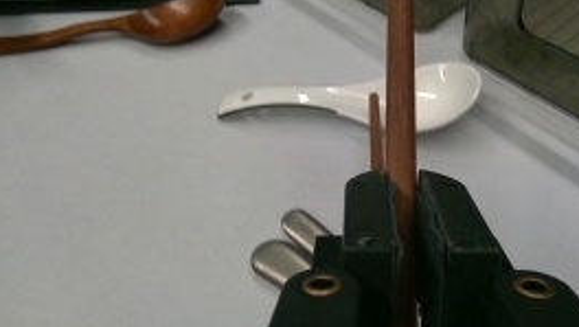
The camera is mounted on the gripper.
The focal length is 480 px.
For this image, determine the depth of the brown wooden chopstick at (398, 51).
Roughly 11.7 cm from the viewpoint.
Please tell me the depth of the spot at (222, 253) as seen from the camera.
Close to 20.7 cm.
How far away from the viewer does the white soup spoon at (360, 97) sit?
Somewhere near 23.0 cm.
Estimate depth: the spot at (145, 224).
22.7 cm.
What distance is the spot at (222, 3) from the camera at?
I'd say 30.0 cm.
